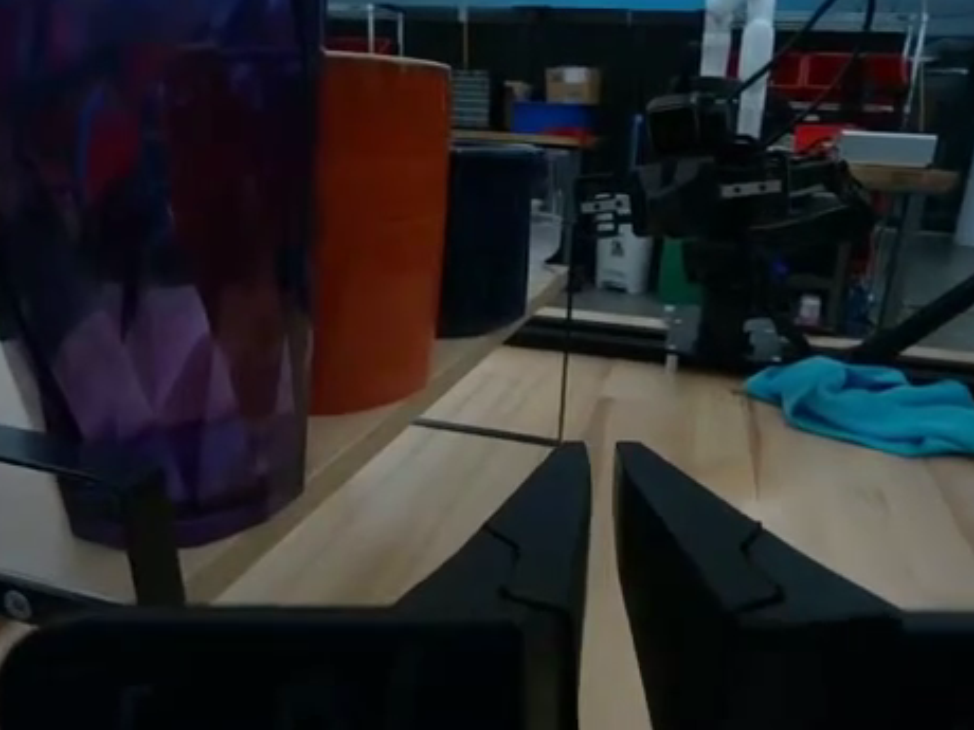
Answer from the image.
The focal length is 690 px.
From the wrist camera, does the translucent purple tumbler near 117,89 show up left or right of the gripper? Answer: I'd say left.
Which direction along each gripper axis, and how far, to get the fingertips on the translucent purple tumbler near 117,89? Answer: Shift 8.9 cm to the left, 6.0 cm up and 3.7 cm forward.
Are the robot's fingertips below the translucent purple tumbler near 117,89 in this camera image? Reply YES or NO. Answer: YES.
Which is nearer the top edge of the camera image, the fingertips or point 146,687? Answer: The fingertips are closer to the top edge than point 146,687.
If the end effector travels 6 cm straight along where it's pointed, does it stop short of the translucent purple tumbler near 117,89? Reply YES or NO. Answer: NO
